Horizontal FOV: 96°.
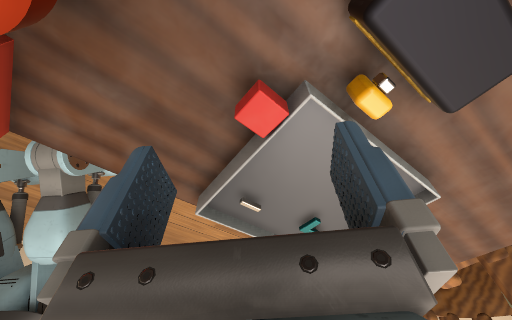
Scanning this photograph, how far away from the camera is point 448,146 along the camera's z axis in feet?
1.009

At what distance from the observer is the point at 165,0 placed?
198 mm

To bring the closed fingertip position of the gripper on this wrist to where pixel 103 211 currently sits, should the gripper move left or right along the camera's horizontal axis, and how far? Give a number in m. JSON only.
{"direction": "left", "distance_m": 0.054}

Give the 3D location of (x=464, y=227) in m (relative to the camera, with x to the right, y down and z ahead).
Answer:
(0.396, 0.128, 0.440)

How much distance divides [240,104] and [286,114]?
4.8cm

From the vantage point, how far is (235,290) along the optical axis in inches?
2.23

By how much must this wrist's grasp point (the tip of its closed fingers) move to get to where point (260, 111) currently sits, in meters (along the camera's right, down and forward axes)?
(0.010, -0.048, 0.095)

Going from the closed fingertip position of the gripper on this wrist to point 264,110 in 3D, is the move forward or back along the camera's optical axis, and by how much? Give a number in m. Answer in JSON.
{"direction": "forward", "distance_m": 0.094}

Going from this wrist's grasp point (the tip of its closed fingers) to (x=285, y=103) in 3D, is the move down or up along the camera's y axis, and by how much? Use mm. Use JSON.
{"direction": "up", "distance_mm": 59}

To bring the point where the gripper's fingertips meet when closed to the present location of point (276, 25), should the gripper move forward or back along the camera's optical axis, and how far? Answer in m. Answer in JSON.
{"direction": "forward", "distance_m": 0.080}

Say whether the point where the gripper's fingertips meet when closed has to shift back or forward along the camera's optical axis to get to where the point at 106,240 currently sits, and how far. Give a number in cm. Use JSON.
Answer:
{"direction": "back", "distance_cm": 4.4}

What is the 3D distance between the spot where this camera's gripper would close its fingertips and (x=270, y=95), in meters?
0.111

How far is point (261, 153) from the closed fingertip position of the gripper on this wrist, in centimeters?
16.2

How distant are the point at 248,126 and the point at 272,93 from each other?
40 millimetres

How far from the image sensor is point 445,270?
0.060 metres

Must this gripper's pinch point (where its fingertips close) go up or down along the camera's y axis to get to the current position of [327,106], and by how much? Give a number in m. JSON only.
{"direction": "up", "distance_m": 0.053}

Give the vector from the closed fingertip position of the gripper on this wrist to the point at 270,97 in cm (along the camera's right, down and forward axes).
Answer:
(1.9, -5.9, 8.7)

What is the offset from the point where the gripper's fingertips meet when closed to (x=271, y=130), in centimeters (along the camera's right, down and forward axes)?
(2.1, -3.1, 11.0)

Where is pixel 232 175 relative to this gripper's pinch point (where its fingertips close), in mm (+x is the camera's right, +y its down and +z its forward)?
(-24, 19, 160)

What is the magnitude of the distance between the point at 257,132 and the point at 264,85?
47 millimetres
